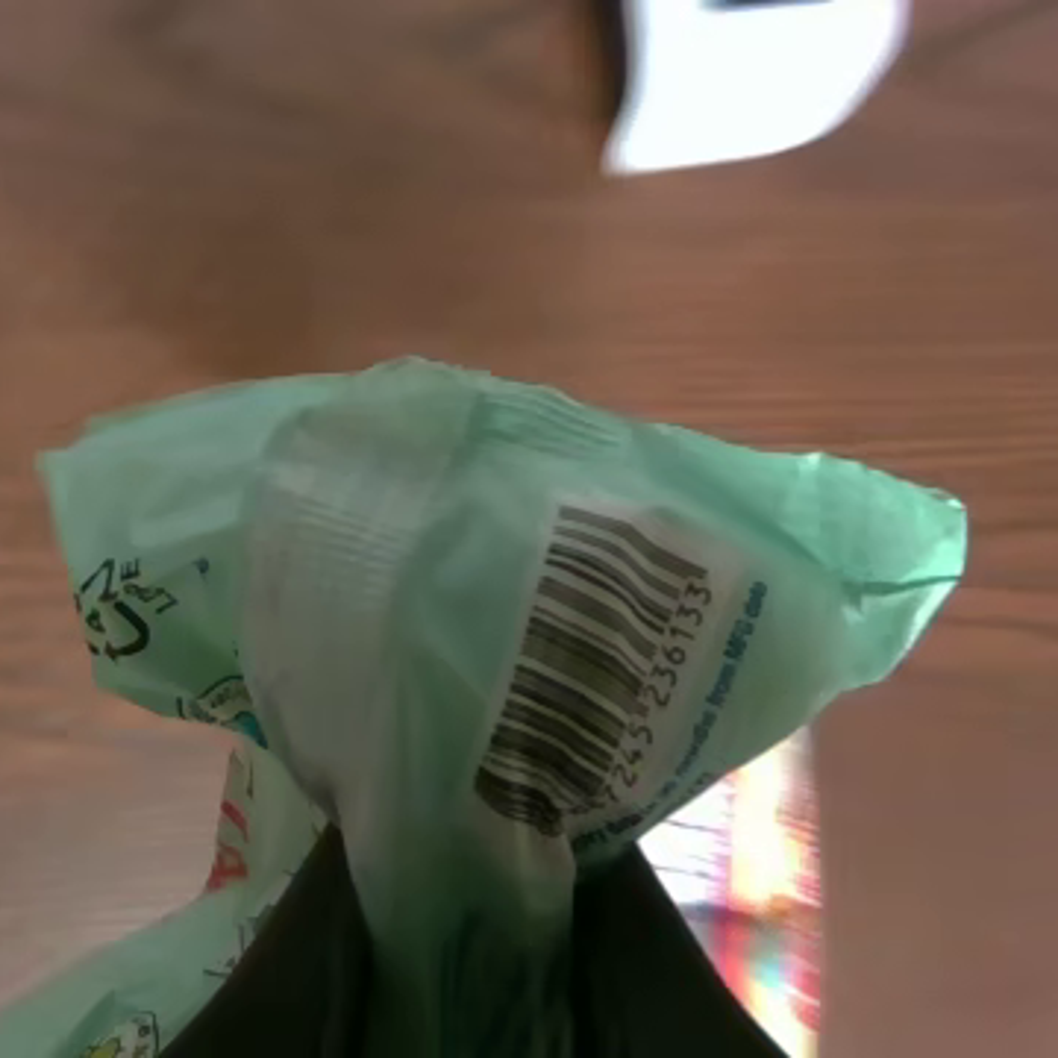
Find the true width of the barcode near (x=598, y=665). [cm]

about 1.3 cm

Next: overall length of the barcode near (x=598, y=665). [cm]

about 2.6 cm

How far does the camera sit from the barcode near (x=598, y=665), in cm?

about 7.7 cm

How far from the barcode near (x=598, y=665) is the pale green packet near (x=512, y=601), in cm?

about 0.9 cm

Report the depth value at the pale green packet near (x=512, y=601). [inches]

about 3.1 in

